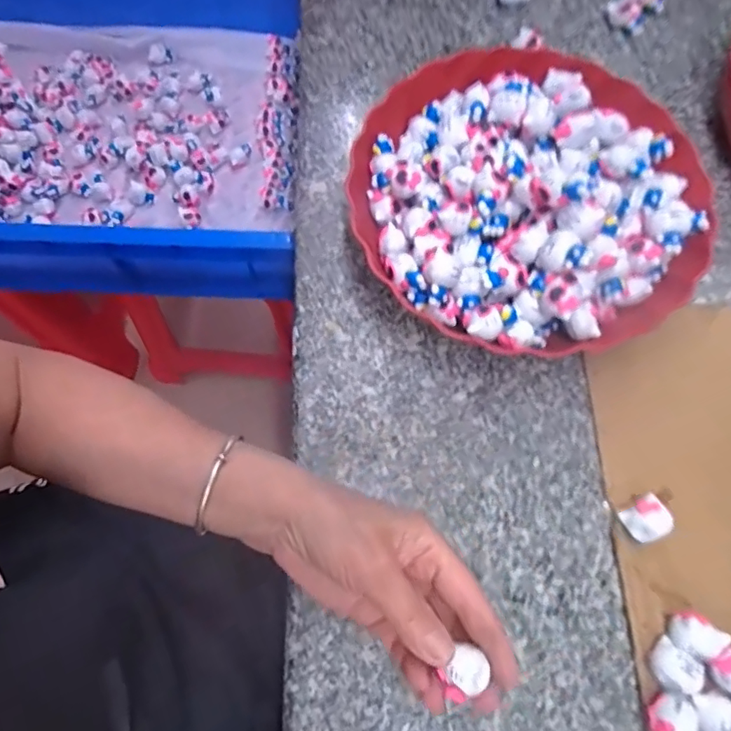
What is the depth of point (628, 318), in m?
0.335
